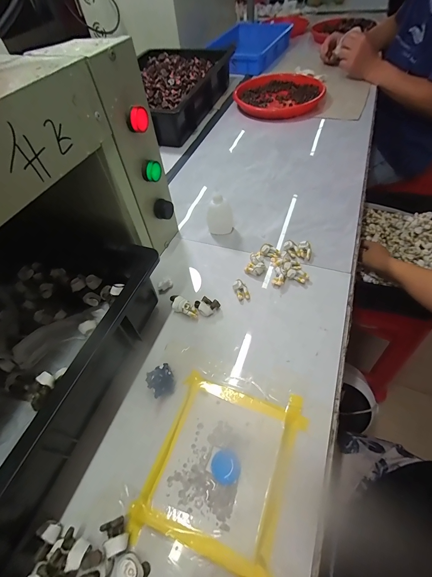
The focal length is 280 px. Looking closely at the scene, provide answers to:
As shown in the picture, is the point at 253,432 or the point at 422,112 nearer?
the point at 253,432

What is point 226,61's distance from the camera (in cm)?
93.2

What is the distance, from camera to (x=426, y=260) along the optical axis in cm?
69.7

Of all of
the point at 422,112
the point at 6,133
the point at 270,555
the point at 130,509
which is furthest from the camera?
the point at 422,112

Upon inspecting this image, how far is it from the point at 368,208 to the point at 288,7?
145.0 cm

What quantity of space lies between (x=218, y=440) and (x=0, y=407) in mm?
267

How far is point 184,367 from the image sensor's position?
0.361 m

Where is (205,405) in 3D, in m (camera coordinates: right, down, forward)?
(-0.013, 0.139, 0.330)

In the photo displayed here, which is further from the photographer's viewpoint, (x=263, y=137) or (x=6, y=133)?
(x=263, y=137)

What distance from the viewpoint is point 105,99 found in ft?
0.972

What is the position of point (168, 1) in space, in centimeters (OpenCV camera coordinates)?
(-16.2, -97.3, 93.7)

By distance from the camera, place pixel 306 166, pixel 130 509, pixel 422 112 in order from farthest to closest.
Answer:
pixel 422 112 → pixel 306 166 → pixel 130 509

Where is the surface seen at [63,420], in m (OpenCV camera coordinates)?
(-0.188, 0.162, 0.340)

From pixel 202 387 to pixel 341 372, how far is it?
17.4 cm

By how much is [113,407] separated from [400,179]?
1.204 meters

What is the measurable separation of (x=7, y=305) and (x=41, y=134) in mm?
258

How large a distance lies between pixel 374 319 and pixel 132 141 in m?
0.690

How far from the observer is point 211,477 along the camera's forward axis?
286 mm

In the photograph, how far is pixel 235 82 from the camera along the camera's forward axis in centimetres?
98.0

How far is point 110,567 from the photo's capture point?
24.8 centimetres

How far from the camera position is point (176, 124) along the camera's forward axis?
0.673 metres

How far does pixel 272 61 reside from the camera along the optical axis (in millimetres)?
1139

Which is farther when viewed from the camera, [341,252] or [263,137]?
[263,137]
